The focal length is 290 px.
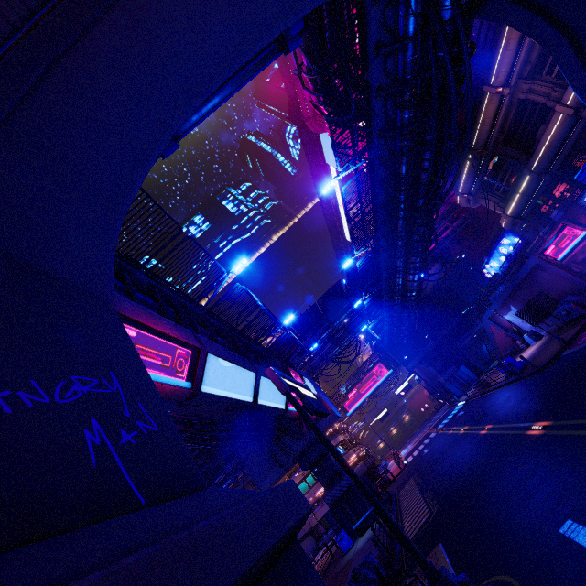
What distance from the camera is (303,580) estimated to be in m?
3.10

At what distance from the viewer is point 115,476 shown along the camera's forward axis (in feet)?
9.10

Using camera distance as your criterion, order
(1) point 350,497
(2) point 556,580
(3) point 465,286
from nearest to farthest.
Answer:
1. (2) point 556,580
2. (1) point 350,497
3. (3) point 465,286

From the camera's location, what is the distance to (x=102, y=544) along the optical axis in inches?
77.6

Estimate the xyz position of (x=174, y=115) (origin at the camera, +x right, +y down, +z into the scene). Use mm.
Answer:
(-2950, -4408, 7289)

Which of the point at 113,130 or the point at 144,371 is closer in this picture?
the point at 144,371

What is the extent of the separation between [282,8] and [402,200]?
12.3m

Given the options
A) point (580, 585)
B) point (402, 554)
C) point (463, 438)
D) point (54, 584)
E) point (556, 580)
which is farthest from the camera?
point (463, 438)

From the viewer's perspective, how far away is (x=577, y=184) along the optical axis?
68.3 feet

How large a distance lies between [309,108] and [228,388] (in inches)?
1524

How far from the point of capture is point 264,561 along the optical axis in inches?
95.4

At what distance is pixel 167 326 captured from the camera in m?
9.06

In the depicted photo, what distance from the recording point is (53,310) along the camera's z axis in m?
3.95

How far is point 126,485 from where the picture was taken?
2.79 m

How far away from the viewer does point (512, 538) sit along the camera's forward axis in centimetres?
757

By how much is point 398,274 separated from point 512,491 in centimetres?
1843

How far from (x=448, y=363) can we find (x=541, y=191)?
98.2 feet

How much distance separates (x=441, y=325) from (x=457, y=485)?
36.2 metres

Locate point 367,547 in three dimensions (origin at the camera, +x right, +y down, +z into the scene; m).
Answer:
(4.64, 15.80, 18.22)

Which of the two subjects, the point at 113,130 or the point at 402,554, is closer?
the point at 113,130

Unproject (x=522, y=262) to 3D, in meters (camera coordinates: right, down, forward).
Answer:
(18.20, -2.43, 23.25)

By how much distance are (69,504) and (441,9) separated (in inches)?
596

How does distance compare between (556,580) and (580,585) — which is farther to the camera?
(556,580)
